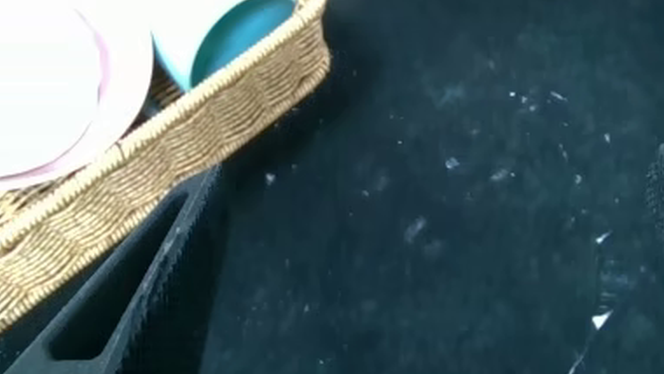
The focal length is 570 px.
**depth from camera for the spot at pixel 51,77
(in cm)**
28.7 centimetres

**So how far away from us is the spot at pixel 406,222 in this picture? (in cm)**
32.1 centimetres

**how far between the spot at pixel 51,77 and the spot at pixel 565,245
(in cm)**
28.3 centimetres

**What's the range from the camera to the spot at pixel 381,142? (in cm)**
34.1 centimetres

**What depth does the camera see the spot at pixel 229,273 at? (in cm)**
31.5 centimetres

